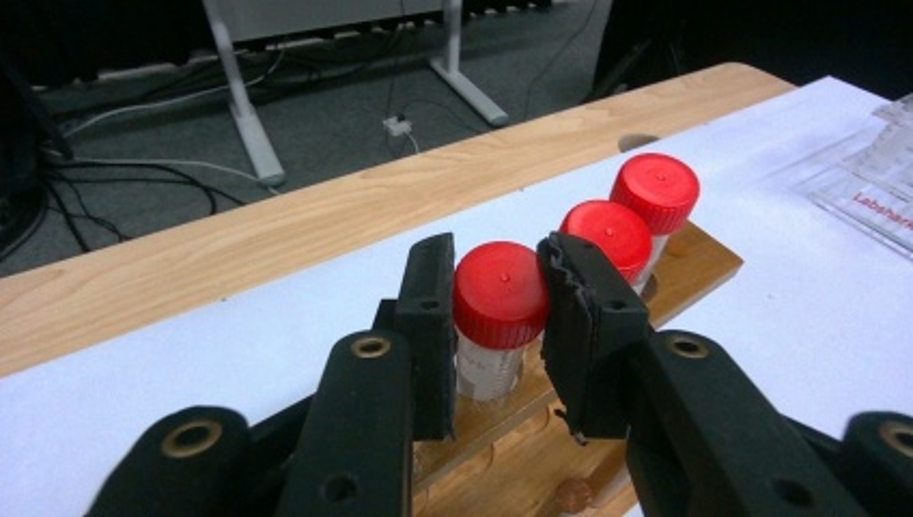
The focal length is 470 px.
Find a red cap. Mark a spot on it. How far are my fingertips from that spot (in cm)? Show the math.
Where the fingertips would meet: at (496, 290), depth ≈ 11.4 cm
Red cap: at (498, 285), depth ≈ 8.4 cm
Forward = object depth - fingertip depth = 8.4 - 11.4 = -3.0 cm
Right of the fingertips ≈ -0.2 cm
Down from the fingertips ≈ -0.3 cm
Distance = √(forward² + right² + down²) = √((-3.0)² + (-0.2)² + (-0.3)²) = 3.0 cm
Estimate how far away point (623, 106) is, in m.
0.458
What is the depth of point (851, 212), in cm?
32.0
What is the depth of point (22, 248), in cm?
109.2
